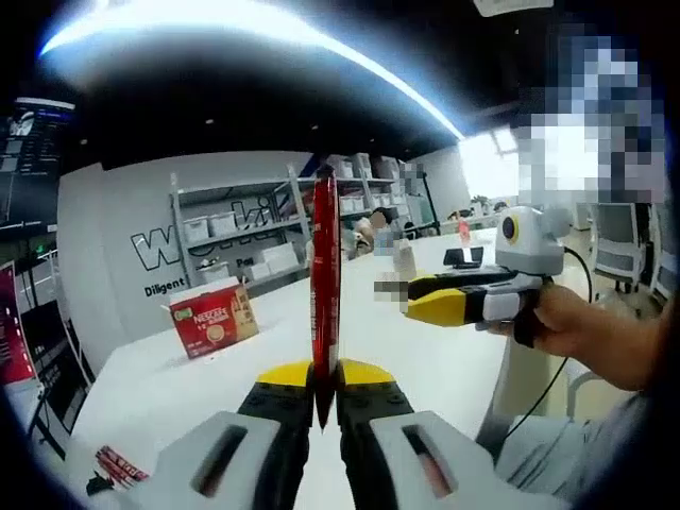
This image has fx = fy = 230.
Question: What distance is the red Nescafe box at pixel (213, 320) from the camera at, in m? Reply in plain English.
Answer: The distance from the camera to the red Nescafe box at pixel (213, 320) is 0.561 m.

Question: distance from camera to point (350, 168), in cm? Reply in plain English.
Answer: The depth of point (350, 168) is 362.9 cm.

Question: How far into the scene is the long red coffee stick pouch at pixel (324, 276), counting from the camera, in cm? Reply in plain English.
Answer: The range from the camera to the long red coffee stick pouch at pixel (324, 276) is 9.6 cm.

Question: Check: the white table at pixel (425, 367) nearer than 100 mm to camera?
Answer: Nope

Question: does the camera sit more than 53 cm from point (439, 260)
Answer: Yep

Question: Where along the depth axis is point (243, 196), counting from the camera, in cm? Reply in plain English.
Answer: The depth of point (243, 196) is 282.2 cm.

